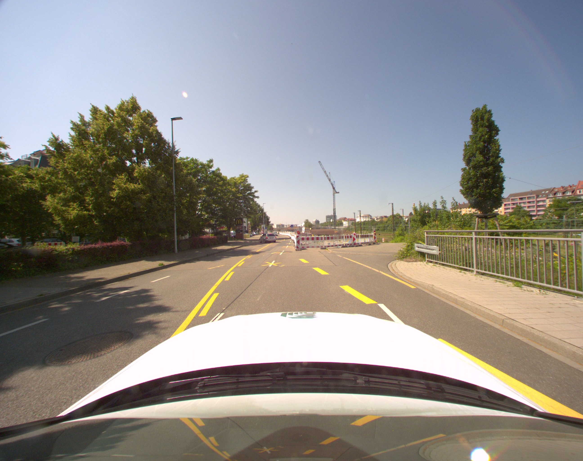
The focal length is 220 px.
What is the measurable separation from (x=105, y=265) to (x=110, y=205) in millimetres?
4244

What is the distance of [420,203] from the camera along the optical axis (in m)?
28.7

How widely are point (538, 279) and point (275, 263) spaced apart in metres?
8.55

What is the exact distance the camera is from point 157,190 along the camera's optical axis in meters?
15.3

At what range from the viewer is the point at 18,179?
24.7ft

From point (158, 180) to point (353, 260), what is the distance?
1307 cm

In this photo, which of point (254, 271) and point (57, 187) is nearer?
point (254, 271)

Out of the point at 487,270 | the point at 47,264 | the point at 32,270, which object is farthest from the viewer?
the point at 47,264

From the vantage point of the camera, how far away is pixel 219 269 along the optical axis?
30.4ft

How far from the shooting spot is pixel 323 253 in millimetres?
14494

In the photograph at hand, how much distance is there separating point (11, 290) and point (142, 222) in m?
8.23

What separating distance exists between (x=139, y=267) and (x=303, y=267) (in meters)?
7.58

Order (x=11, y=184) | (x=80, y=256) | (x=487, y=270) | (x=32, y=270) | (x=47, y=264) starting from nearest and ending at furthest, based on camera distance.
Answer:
(x=487, y=270) < (x=11, y=184) < (x=32, y=270) < (x=47, y=264) < (x=80, y=256)

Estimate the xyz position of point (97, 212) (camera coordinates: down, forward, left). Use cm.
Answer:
(-102, 1311, 1193)

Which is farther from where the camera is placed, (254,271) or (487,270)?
(254,271)

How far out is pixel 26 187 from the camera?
714cm

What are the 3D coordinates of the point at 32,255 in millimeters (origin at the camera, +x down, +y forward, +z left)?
(935, 7789, 9392)

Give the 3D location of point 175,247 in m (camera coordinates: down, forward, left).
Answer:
(1.41, 16.62, 9.14)

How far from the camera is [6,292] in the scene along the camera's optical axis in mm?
5734

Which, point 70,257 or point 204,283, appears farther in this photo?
point 70,257

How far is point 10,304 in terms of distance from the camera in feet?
15.9

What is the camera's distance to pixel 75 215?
40.7ft

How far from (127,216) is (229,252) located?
7.37 m
